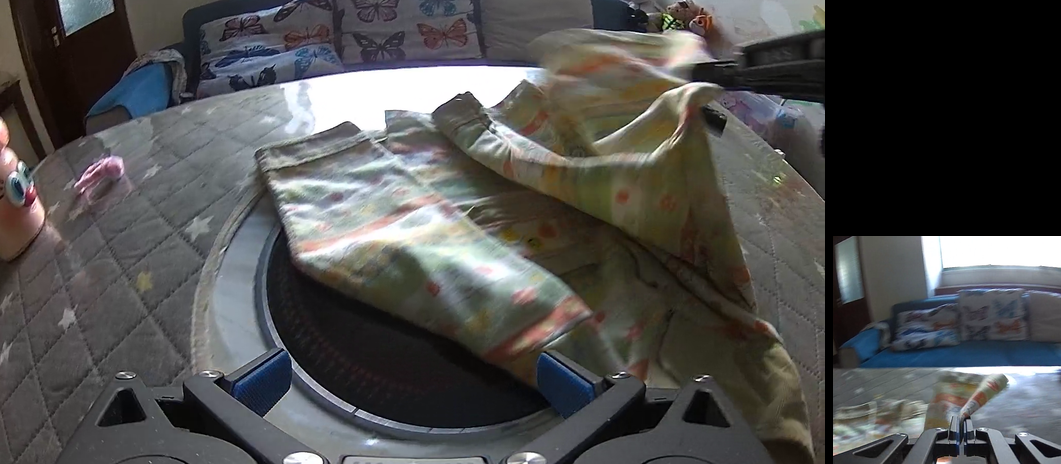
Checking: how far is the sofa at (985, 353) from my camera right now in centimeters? 135 cm
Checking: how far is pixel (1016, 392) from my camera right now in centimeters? 36 cm
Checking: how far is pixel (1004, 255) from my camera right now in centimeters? 224 cm
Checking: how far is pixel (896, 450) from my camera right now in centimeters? 7 cm
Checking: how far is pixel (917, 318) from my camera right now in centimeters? 177 cm
